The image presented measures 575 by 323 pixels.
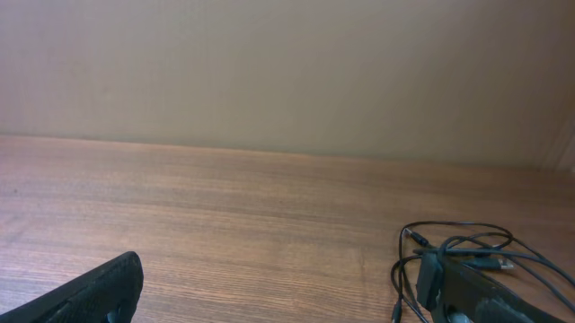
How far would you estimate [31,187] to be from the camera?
18.97 inches

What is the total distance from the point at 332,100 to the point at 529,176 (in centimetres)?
41.8

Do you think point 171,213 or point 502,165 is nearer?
point 171,213

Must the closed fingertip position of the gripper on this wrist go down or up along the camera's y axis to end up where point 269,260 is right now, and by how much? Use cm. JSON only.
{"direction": "down", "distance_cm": 8.5}

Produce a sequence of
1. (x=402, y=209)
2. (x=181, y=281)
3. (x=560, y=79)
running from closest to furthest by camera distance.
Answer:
(x=181, y=281)
(x=402, y=209)
(x=560, y=79)

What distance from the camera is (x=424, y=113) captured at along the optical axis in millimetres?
586

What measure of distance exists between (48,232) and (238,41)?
432 millimetres

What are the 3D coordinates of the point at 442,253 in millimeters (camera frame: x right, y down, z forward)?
(200, 118, 366)

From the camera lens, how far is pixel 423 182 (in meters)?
0.536

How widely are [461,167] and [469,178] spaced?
0.051 meters

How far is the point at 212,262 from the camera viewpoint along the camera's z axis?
34.3cm

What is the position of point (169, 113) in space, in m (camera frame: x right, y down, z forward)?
(-0.253, -0.103, 0.637)

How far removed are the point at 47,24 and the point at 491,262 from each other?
33.81 inches

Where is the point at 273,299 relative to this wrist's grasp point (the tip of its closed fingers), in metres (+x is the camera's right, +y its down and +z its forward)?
(-0.011, 0.109, 0.206)

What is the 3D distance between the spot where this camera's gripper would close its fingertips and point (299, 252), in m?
0.280

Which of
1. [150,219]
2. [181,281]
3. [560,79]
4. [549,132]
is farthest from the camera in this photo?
[549,132]

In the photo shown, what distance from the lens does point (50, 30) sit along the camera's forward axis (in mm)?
582

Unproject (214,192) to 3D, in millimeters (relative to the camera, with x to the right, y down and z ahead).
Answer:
(-117, 53, 485)

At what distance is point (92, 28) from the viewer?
572mm

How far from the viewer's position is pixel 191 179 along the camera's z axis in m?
0.520

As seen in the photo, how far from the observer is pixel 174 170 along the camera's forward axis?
0.550 m

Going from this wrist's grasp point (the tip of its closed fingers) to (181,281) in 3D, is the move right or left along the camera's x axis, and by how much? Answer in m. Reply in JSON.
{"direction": "left", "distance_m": 0.112}

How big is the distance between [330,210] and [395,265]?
129mm

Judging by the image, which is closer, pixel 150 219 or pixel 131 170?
pixel 150 219

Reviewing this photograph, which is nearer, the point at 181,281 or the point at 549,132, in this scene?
the point at 181,281

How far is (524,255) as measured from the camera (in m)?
0.366

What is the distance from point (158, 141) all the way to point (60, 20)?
0.296 metres
